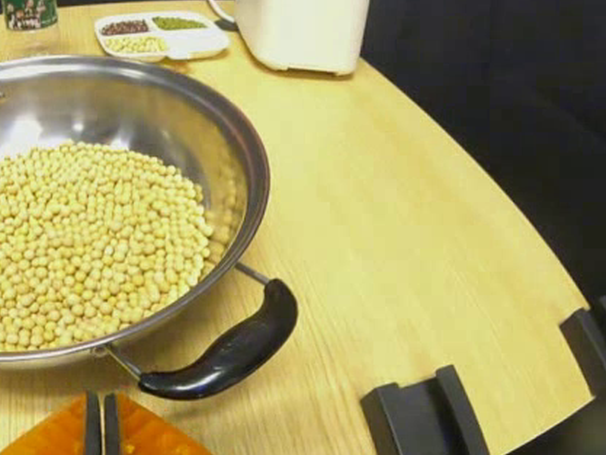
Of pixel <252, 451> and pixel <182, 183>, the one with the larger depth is pixel <182, 183>.
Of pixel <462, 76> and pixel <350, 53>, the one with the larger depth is pixel <462, 76>.
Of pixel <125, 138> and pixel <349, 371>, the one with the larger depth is pixel <125, 138>.
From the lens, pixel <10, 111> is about 27.8 centimetres away.
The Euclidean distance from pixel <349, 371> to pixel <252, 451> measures 7.2 centimetres.
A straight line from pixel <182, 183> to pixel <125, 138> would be 6.4 centimetres long.
